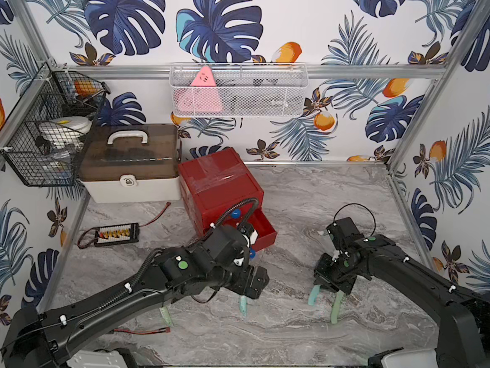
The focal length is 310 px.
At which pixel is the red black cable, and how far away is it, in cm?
(166, 329), 84.7 cm
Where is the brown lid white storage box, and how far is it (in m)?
(129, 163), 1.021 m
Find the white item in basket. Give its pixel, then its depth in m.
(68, 133), 0.817 m
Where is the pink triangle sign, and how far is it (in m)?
(205, 79), 0.901 m
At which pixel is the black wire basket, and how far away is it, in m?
(44, 142), 0.845 m
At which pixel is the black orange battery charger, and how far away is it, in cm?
(116, 234), 101.3 cm
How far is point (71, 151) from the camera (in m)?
0.87
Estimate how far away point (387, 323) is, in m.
0.86
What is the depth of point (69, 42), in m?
0.89
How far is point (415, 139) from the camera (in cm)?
113.1
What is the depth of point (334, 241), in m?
0.75
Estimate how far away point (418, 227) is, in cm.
111.3
